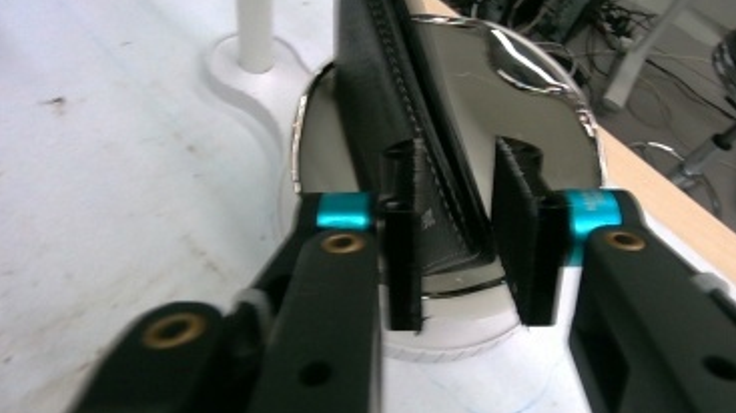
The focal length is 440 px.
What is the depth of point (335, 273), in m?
0.07
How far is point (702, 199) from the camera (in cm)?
131.6
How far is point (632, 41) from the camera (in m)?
1.75
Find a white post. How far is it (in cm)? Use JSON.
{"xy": [253, 55], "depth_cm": 26.4}
